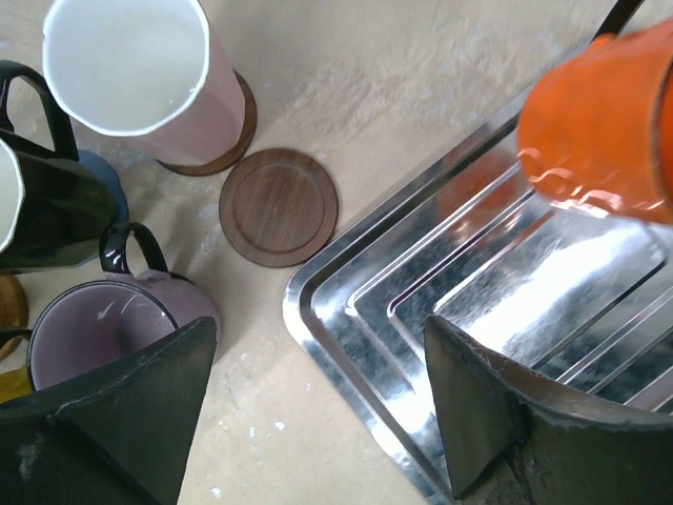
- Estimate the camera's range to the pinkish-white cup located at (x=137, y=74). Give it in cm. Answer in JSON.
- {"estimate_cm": 25.3}
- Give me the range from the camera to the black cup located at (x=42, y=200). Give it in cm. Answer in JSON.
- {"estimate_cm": 21.3}
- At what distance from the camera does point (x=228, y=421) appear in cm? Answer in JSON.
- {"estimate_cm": 31.4}
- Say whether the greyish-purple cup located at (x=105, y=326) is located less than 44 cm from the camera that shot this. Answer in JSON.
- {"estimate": true}
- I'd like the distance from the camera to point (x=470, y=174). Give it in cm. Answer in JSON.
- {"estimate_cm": 31.3}
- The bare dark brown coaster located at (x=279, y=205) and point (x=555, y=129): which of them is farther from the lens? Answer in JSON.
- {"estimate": "bare dark brown coaster located at (x=279, y=205)"}
